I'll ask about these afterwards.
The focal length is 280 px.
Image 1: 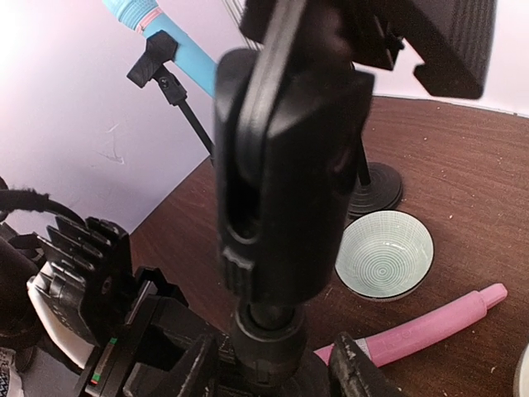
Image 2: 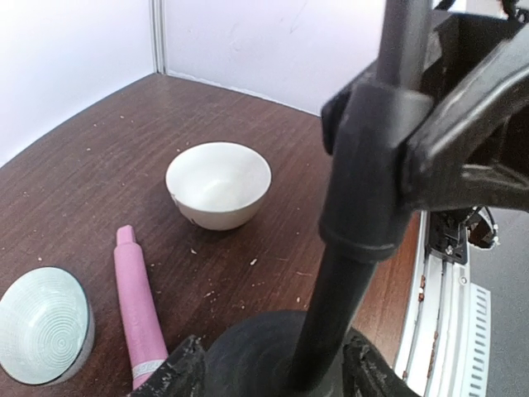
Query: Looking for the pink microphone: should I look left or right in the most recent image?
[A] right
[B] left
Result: [B]
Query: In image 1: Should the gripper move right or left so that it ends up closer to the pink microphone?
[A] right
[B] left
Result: [A]
